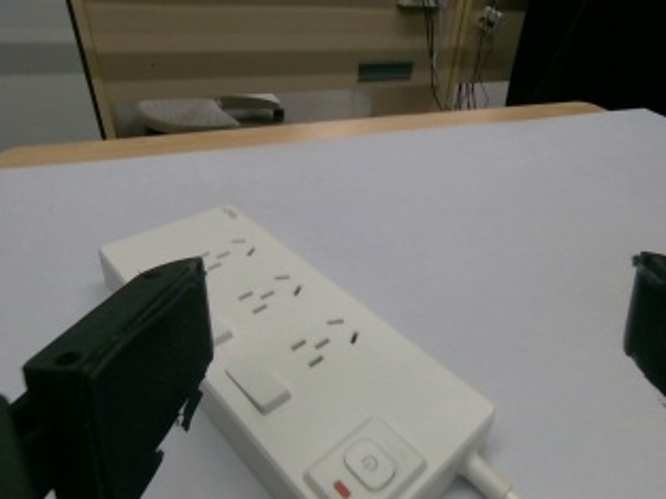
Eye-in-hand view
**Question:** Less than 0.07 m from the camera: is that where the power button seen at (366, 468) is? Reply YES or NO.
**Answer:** NO

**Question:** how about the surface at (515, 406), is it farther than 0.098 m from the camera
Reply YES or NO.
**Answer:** YES

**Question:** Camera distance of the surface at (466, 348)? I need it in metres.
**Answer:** 0.252 m

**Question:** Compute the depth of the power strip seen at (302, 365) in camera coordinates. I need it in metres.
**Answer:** 0.209 m

